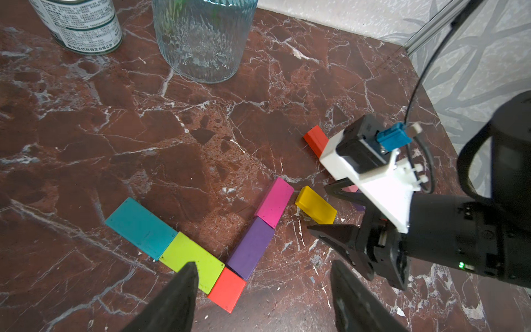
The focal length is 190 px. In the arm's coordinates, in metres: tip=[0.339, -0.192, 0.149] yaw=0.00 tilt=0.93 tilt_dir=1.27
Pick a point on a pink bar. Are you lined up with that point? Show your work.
Pink bar: at (271, 206)
Spot straight below the gripper: (222, 260)
Offset right in the picture ≈ 0.059 m
Offset up in the picture ≈ 0.058 m
Picture right, in the arm's axes = (cos(yaw), sin(yaw)) = (cos(0.00), sin(0.00)) = (1.000, 0.000)
Picture up, in the arm's axes = (-sin(yaw), cos(yaw)) = (0.000, 1.000)
Move = offset right * picture right + offset up * picture up = 0.059 * (1.000, 0.000) + 0.058 * (0.000, 1.000) = (0.059, 0.058) m
Target = tip + move = (0.339, -0.192) + (0.059, 0.058) = (0.398, -0.134) m
Distance to move = sqrt(0.059^2 + 0.058^2) = 0.083 m
Lined up (within 0.02 m)? 0.083 >= 0.02, so no
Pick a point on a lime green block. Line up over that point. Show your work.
Lime green block: at (183, 251)
Spot straight below the gripper: (222, 260)
Offset right in the picture ≈ -0.040 m
Offset up in the picture ≈ 0.008 m
Picture right, in the arm's axes = (cos(yaw), sin(yaw)) = (cos(0.00), sin(0.00)) = (1.000, 0.000)
Picture up, in the arm's axes = (-sin(yaw), cos(yaw)) = (0.000, 1.000)
Move = offset right * picture right + offset up * picture up = -0.040 * (1.000, 0.000) + 0.008 * (0.000, 1.000) = (-0.040, 0.008) m
Target = tip + move = (0.339, -0.192) + (-0.040, 0.008) = (0.299, -0.184) m
Distance to move = sqrt((-0.040)^2 + 0.008^2) = 0.041 m
Lined up before the move (within 0.02 m)? 0.041 >= 0.02, so no
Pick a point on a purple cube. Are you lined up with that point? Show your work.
Purple cube: at (244, 258)
Spot straight below the gripper: (222, 260)
Offset right in the picture ≈ 0.025 m
Offset up in the picture ≈ 0.001 m
Picture right, in the arm's axes = (cos(yaw), sin(yaw)) = (cos(0.00), sin(0.00)) = (1.000, 0.000)
Picture up, in the arm's axes = (-sin(yaw), cos(yaw)) = (0.000, 1.000)
Move = offset right * picture right + offset up * picture up = 0.025 * (1.000, 0.000) + 0.001 * (0.000, 1.000) = (0.025, 0.001) m
Target = tip + move = (0.339, -0.192) + (0.025, 0.001) = (0.364, -0.191) m
Distance to move = sqrt(0.025^2 + 0.001^2) = 0.025 m
Lined up (within 0.02 m)? 0.025 >= 0.02, so no
